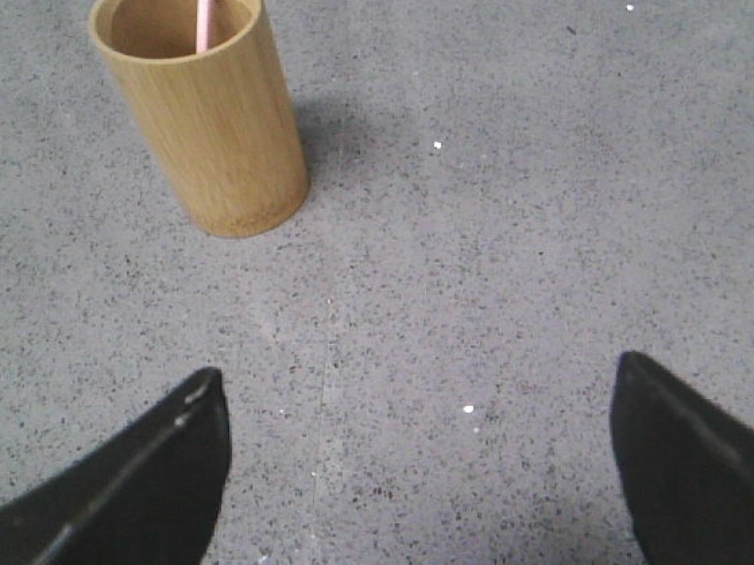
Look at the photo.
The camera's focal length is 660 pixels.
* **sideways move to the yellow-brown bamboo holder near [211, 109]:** 0.100 m to the left
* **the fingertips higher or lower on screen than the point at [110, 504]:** higher
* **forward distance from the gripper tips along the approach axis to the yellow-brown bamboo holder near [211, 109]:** 0.214 m
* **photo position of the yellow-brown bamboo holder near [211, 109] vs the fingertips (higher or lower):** higher
